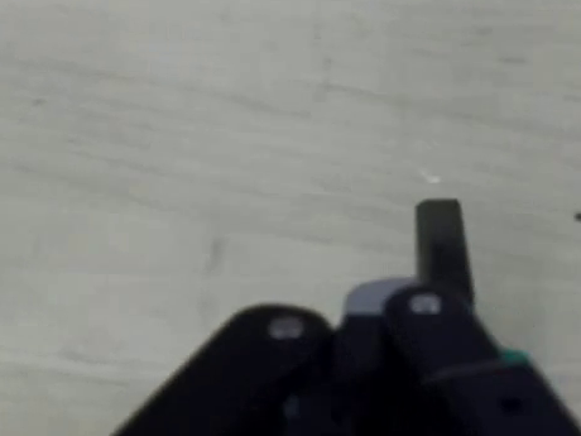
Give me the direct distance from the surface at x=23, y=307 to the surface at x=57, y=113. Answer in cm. 5.4 centimeters.
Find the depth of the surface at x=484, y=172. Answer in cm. 23.7 centimeters.
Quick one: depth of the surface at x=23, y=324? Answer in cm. 25.0 centimeters.
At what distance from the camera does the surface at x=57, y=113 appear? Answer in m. 0.265 meters.
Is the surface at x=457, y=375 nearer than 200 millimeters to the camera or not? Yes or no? Yes.
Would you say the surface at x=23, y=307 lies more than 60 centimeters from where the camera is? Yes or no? No.
